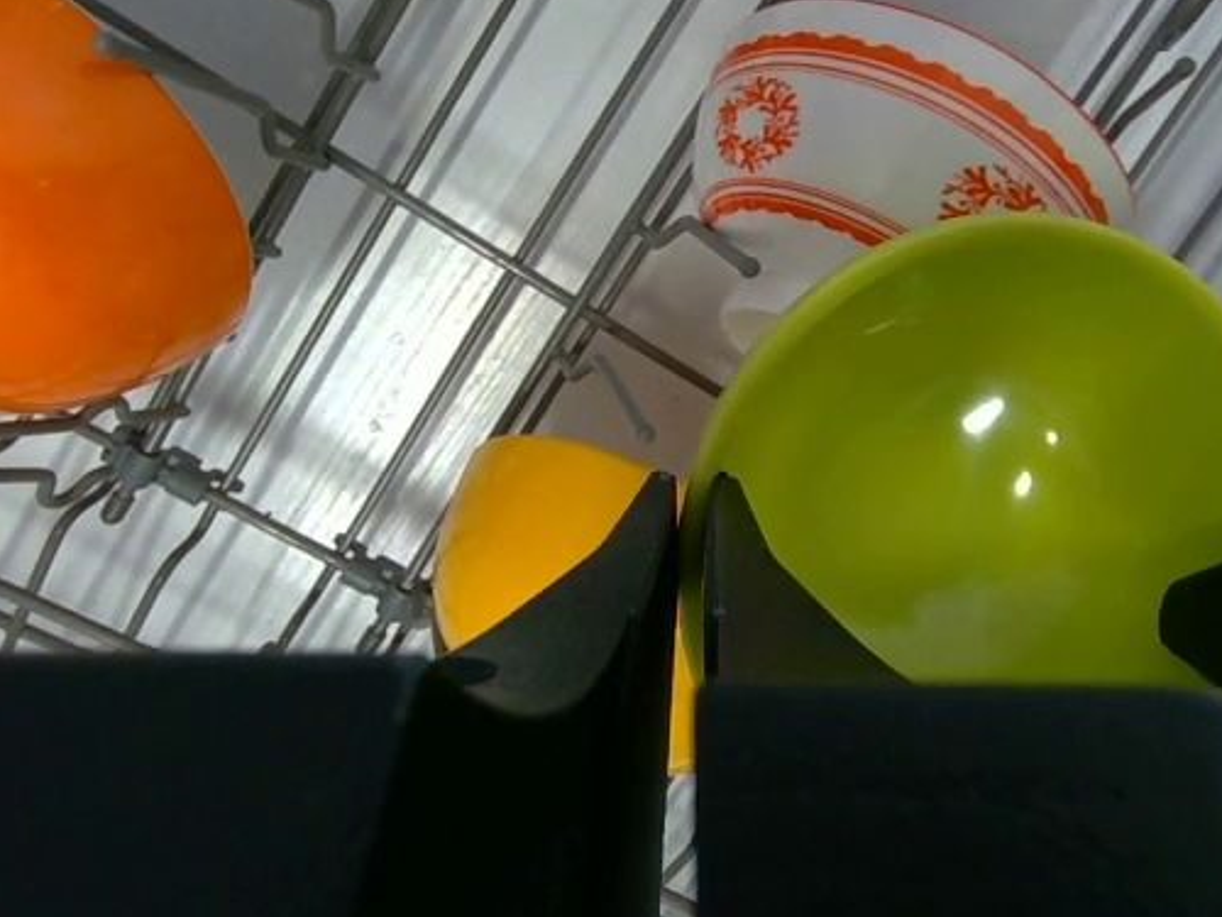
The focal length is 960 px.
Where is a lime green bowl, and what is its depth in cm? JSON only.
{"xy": [1013, 424], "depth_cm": 19.7}
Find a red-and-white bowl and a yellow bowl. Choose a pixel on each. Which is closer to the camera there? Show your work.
Red-and-white bowl: at (861, 123), depth ≈ 19.4 cm
Yellow bowl: at (538, 497), depth ≈ 22.1 cm
Depths: 19.4 < 22.1
Answer: red-and-white bowl
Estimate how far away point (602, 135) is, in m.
0.307
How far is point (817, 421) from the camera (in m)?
0.185
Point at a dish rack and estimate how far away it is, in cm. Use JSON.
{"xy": [120, 458], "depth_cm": 27.4}
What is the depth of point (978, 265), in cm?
17.6
